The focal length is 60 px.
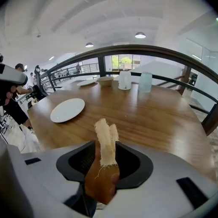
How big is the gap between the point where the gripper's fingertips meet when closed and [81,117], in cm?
13.8

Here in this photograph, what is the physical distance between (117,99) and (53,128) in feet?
0.902

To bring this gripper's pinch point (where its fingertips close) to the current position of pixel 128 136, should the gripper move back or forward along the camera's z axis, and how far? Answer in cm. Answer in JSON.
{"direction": "forward", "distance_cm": 4.0}

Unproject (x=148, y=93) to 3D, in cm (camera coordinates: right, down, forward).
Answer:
(21.3, -8.7, 31.6)

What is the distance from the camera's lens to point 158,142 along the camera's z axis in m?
0.123

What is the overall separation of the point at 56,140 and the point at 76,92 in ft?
1.071

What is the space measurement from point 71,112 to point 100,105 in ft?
0.404

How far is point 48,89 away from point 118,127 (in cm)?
365.0

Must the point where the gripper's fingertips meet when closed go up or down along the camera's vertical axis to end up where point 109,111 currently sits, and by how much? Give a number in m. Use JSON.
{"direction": "up", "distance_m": 0.047}

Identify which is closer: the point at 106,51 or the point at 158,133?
the point at 158,133

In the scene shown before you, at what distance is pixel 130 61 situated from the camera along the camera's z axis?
4.172 metres

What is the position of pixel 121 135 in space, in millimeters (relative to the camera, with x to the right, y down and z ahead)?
(30, 64, 151)

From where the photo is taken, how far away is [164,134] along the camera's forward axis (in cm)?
13.5

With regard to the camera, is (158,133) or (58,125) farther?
(58,125)

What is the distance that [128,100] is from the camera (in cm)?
26.9

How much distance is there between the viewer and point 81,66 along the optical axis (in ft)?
12.788

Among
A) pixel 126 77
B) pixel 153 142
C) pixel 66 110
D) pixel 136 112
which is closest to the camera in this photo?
pixel 153 142

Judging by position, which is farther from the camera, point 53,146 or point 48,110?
point 48,110

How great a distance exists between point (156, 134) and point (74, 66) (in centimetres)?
519.9

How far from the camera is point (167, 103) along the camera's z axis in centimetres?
23.7

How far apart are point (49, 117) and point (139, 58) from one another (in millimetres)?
5879

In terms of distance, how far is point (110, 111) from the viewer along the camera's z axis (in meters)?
0.222

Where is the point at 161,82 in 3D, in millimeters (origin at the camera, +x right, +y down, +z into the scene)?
(1454, -727, 1446)

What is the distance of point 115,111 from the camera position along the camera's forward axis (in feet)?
0.734

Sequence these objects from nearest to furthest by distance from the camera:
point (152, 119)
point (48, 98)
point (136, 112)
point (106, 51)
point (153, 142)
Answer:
point (153, 142)
point (152, 119)
point (136, 112)
point (48, 98)
point (106, 51)

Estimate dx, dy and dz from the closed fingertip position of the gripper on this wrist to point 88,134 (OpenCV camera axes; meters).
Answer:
(-0.044, 0.011, 0.054)

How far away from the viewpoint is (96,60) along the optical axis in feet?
13.617
